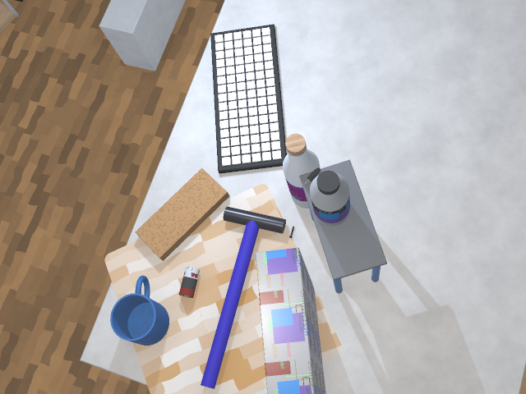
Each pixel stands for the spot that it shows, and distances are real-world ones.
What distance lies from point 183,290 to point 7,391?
1.201 metres

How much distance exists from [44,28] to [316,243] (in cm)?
175.4

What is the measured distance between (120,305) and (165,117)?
1249 millimetres

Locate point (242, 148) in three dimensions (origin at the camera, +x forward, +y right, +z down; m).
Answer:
(1.194, -0.039, -0.091)

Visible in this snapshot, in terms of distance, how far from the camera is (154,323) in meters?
1.048

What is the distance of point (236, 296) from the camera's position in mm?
1100

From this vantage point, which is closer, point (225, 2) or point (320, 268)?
point (320, 268)

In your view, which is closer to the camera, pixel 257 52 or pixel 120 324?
pixel 120 324

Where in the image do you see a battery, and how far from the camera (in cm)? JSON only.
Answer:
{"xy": [189, 282], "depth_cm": 111.7}

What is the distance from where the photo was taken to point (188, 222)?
1155 millimetres

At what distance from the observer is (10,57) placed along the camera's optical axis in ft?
7.922

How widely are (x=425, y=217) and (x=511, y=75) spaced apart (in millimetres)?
320

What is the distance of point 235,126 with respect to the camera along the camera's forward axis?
1211 mm

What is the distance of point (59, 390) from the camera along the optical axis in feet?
6.519

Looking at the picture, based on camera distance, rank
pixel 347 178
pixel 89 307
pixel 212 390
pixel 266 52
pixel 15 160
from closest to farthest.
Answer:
pixel 347 178, pixel 212 390, pixel 266 52, pixel 89 307, pixel 15 160

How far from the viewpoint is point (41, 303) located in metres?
2.086

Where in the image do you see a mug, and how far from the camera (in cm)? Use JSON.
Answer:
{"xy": [140, 317], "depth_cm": 113.3}

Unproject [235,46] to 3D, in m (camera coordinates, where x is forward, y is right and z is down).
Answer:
(1.266, -0.055, -0.299)

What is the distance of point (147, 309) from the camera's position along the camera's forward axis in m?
1.135
